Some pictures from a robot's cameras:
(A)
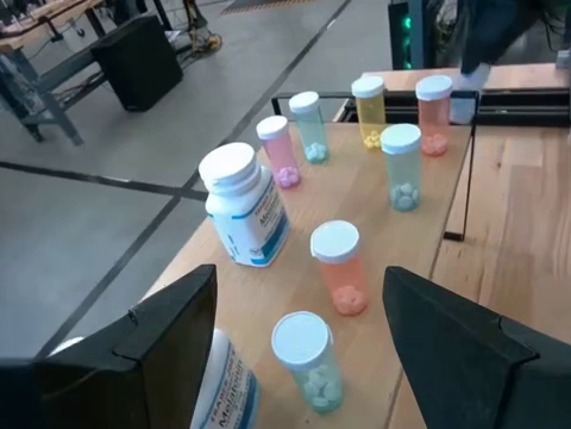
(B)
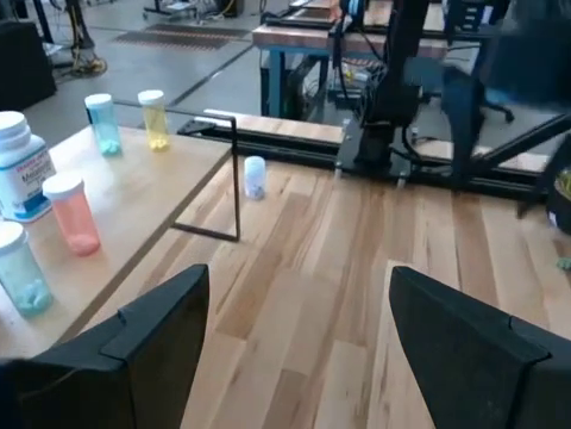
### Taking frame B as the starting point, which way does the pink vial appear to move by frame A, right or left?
Right.

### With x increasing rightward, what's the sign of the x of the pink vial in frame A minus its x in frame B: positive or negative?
Positive.

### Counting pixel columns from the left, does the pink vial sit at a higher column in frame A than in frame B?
Yes.

